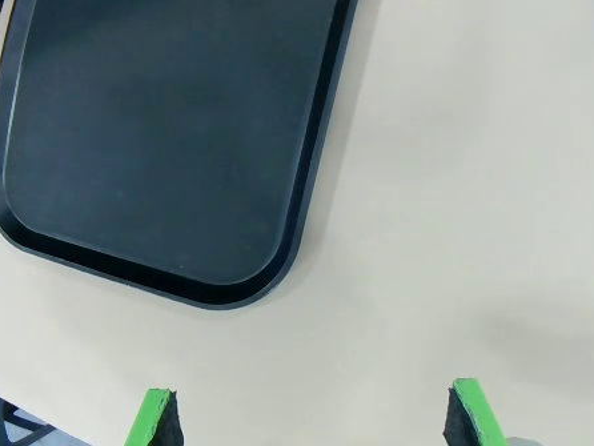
(1) Depth of pixel column 137, row 382 from the viewer? Use a full sentence.
Solution: Pixel column 137, row 382 is at a depth of 34.8 centimeters.
(2) how far away is pixel column 540, row 44 from the camera in this shot
Use a full sentence.
Solution: The camera sees pixel column 540, row 44 at a depth of 26.5 centimeters.
(3) Determine whether pixel column 108, row 29 is positioned at a distance of less than 40 centimeters from the camera.
Solution: Yes.
(4) For this image, determine the depth of pixel column 103, row 164. Use a full sentence.
Solution: Looking through the camera, pixel column 103, row 164 is about 32.5 centimeters away.
(5) Is pixel column 374, row 207 more distant from the camera than 60 centimeters?
Solution: No.
